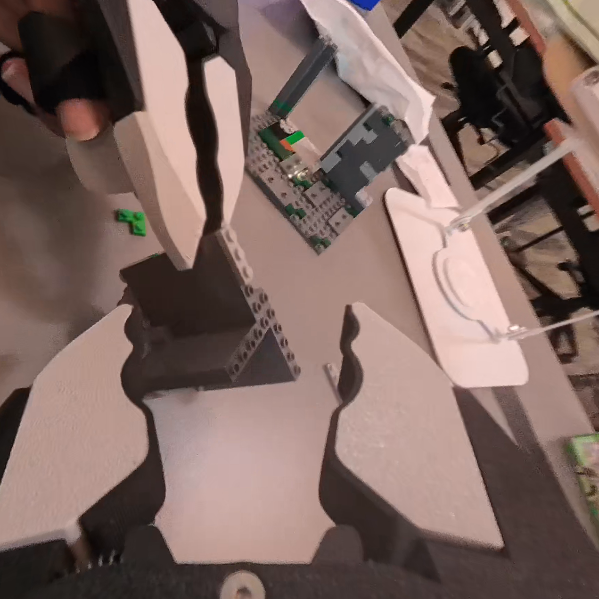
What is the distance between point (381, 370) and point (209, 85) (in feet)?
0.442

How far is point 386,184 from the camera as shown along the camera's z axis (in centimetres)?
45.7

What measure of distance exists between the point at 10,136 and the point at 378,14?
0.685m

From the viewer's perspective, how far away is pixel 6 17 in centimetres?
15.8

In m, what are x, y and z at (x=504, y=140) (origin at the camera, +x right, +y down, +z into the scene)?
(0.968, -0.760, 2.117)

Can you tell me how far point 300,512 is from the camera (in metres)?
0.215

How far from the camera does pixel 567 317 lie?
87.88 inches

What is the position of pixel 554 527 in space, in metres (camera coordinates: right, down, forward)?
(0.040, 0.037, 0.066)

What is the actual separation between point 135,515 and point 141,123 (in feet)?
0.383

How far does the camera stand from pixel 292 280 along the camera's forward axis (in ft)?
0.970

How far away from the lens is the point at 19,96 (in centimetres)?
18.2

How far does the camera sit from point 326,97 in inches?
18.11

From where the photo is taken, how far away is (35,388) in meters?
0.078

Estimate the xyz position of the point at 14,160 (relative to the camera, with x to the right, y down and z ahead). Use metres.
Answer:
(-0.159, -0.077, 0.195)

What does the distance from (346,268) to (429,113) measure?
0.381 m

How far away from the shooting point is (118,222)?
0.220m
